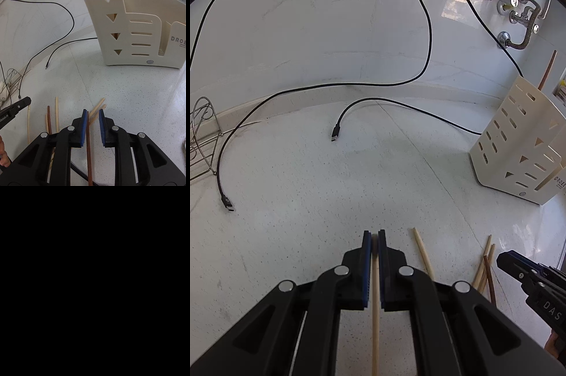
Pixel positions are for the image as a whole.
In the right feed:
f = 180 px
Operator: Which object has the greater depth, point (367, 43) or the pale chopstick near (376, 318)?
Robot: point (367, 43)
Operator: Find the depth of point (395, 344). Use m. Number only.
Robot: 0.113
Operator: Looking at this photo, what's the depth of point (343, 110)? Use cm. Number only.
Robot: 28.3
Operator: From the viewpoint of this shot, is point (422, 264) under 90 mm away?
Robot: No
